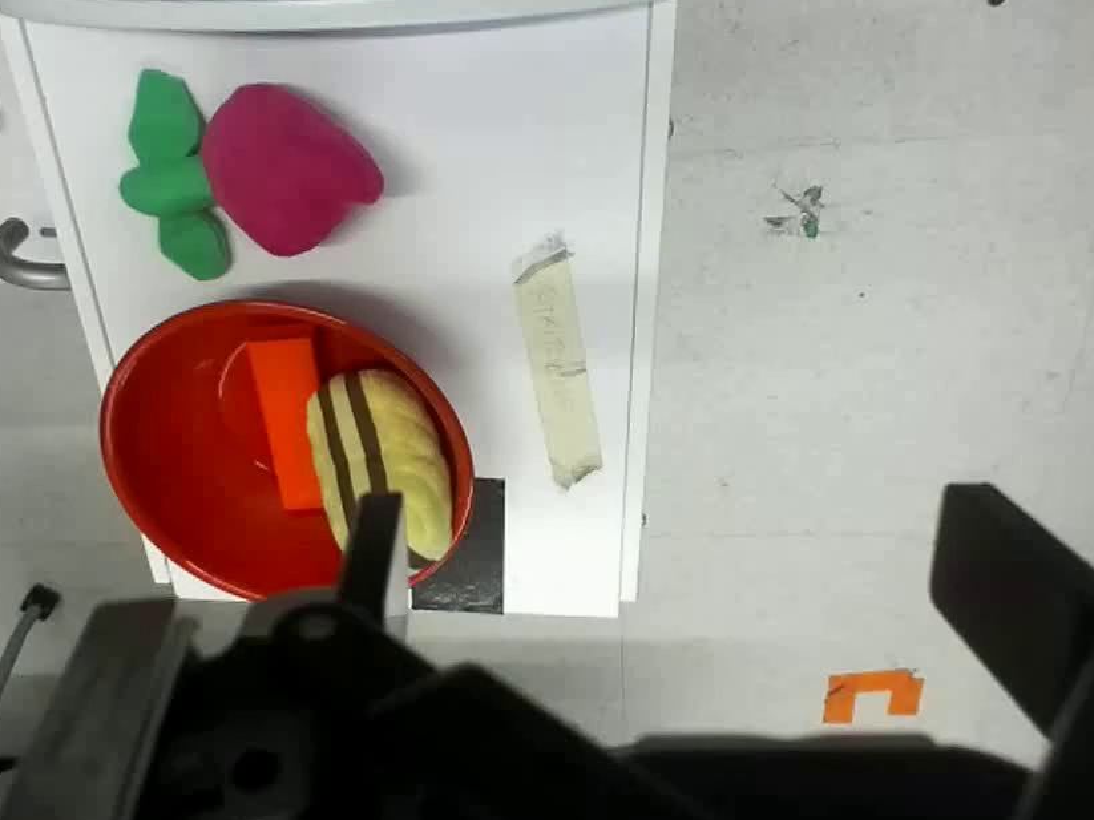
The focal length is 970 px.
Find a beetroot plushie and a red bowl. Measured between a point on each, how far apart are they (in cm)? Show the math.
Beetroot plushie: pixel (291, 172), depth ≈ 34.5 cm
Red bowl: pixel (185, 451), depth ≈ 45.2 cm
Gap across the image ≈ 12.5 cm
Depth gap = 45.2 - 34.5 = 10.7 cm
Distance = √(gap across the image² + depth gap²) = √(12.5² + 10.7²) = 16.5 cm
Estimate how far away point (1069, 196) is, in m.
1.14
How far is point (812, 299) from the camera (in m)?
1.23
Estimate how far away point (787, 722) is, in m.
1.62
